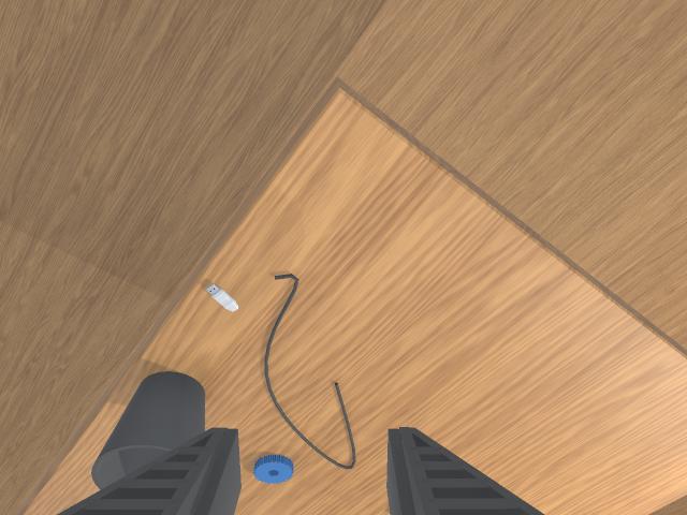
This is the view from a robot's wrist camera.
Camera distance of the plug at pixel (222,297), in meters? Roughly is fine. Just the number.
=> 0.38
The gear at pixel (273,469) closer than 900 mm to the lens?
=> yes
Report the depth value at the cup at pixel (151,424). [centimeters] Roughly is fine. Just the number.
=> 37
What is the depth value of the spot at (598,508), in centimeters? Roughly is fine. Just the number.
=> 62
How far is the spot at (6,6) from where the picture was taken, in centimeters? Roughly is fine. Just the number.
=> 79
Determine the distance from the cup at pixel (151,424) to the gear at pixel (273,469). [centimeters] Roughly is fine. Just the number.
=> 18
